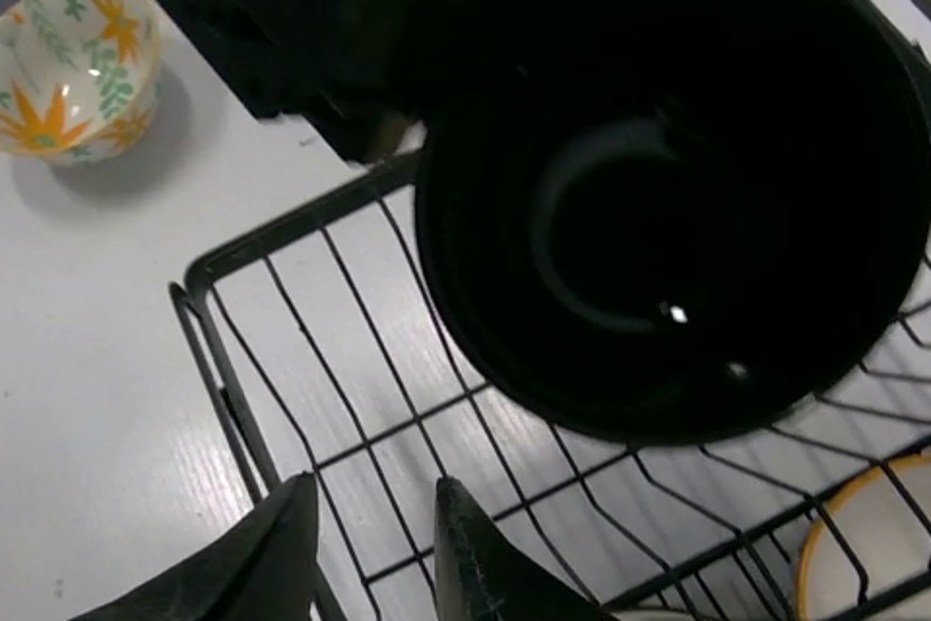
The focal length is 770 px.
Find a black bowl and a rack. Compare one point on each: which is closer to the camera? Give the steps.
Black bowl: at (675, 220), depth ≈ 21.0 cm
Rack: at (334, 373), depth ≈ 40.0 cm
Depths: 21.0 < 40.0
Answer: black bowl
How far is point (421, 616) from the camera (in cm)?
35.4
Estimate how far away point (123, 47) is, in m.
0.47
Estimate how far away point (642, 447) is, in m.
0.17
